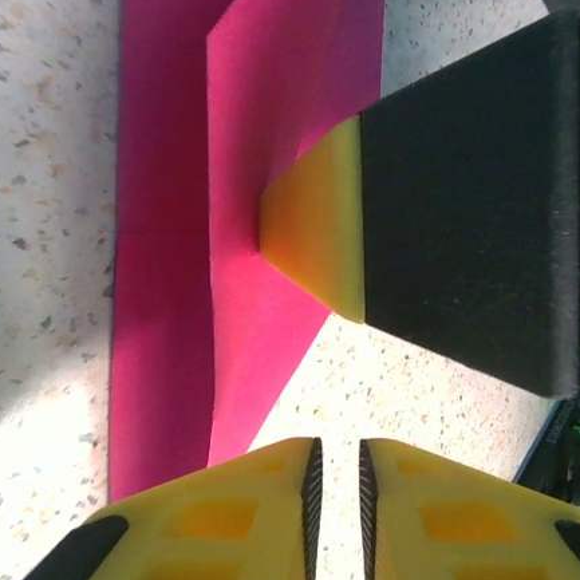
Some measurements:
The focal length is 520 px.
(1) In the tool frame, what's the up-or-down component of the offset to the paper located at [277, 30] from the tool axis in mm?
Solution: 68 millimeters up
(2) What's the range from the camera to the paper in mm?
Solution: about 125 millimeters
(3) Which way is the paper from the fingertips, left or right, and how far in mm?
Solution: 16 millimeters to the left
